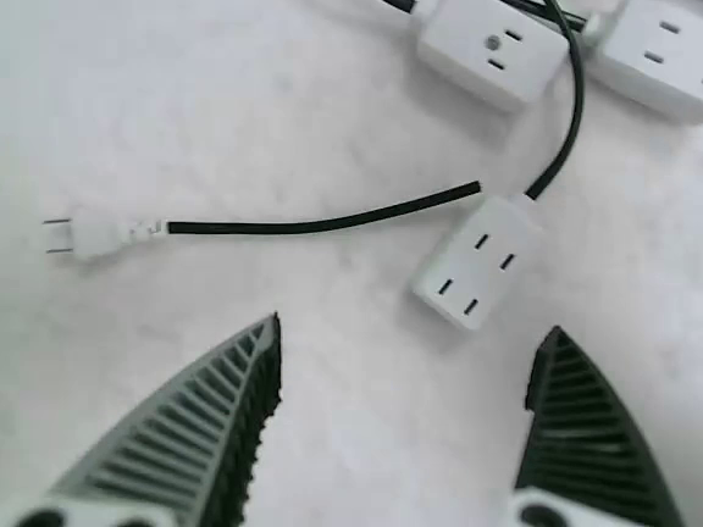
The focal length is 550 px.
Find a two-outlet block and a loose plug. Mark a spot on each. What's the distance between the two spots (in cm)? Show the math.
Two-outlet block: pixel (479, 264), depth ~ 20.5 cm
Loose plug: pixel (87, 236), depth ~ 21.6 cm
Difference in the image plane ~ 14.9 cm
Depth difference = 21.6 - 20.5 = 1.1 cm
Straight-line distance = sqrt(difference in the image plane**2 + depth difference**2) = sqrt(14.9**2 + 1.1**2) = 14.9 cm
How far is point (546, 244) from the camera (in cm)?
21.0
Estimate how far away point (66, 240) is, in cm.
22.6
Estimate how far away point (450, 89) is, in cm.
20.7
